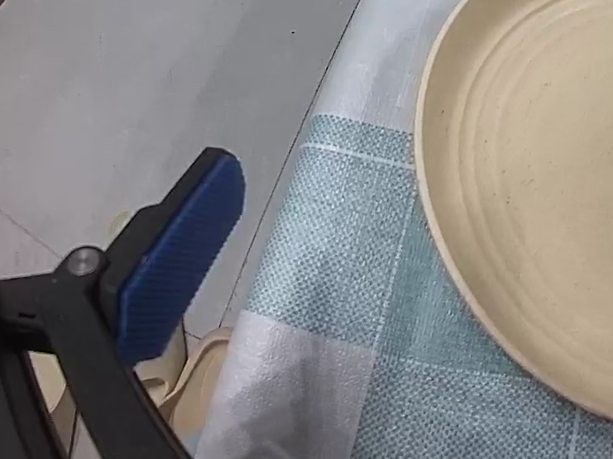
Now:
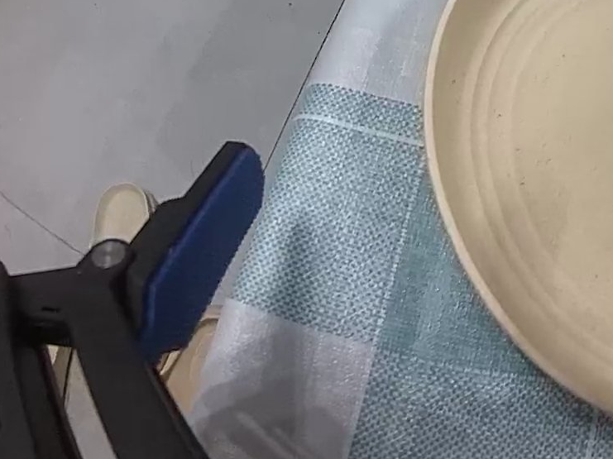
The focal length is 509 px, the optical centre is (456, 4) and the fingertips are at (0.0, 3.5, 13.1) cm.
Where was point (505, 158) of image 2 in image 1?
[491, 179]
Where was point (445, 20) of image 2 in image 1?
[434, 55]
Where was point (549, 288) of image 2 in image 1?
[534, 297]
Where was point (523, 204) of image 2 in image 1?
[508, 221]
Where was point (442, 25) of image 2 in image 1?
[432, 59]
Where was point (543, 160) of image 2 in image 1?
[527, 180]
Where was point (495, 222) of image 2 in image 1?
[482, 238]
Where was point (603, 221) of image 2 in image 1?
[587, 235]
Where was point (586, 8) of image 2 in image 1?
[569, 38]
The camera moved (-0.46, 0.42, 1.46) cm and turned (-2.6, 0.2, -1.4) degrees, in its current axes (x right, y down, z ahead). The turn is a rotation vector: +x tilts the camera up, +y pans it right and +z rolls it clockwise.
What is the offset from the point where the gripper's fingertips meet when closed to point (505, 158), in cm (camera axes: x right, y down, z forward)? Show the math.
Same point in image 1: (491, 179)
Lens distortion: small
Without the rotation = (491, 179) rotated by (2.6, -0.2, 1.4) degrees = (485, 154)
Disparity in x = 485 − 505 = -20 px
Pixels from centre = 485 − 456 = 29 px
Depth = (focal length × move right − pixels from centre × move ahead) ÷ disparity = (509 × (-0.46) − 29 × 1.46) ÷ (-20) = (-234.14 − 42.34) ÷ (-20) = -276.48 ÷ (-20) = 13.8 cm
Right of the camera = (x − centre x) × depth ÷ focal length = (505 − 456) × 13.8 ÷ 509 = 1.3 cm
Down from the camera = (y − centre y) × depth ÷ focal length = (158 − 4) × 13.8 ÷ 509 = 4.2 cm
Offset = (right, down, depth) − fingertips = (1.3, 4.2, 13.8) − (0.0, 3.5, 13.1) = (1.3, 0.7, 0.7) cm
Is that point where the fingertips would close? maybe
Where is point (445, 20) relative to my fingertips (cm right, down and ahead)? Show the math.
Same point in image 1: (434, 55)
Lens distortion: small
Without the rotation = (434, 55) rotated by (2.6, -0.2, 1.4) degrees = (431, 31)
Disparity in x = 431 − 445 = -14 px
Pixels from centre = 431 − 456 = -25 px
Depth = (focal length × move right − pixels from centre × move ahead) ÷ disparity = (509 × (-0.46) − (-25) × 1.46) ÷ (-14) = (-234.14 − (-36.5)) ÷ (-14) = -197.64 ÷ (-14) = 14.1 cm
Right of the camera = (x − centre x) × depth ÷ focal length = (445 − 456) × 14.1 ÷ 509 = -0.3 cm
Down from the camera = (y − centre y) × depth ÷ focal length = (20 − 4) × 14.1 ÷ 509 = 0.4 cm
Offset = (right, down, depth) − fingertips = (-0.3, 0.4, 14.1) − (0.0, 3.5, 13.1) = (-0.3, -3.1, 1.0) cm
Is that point where the fingertips would close? no
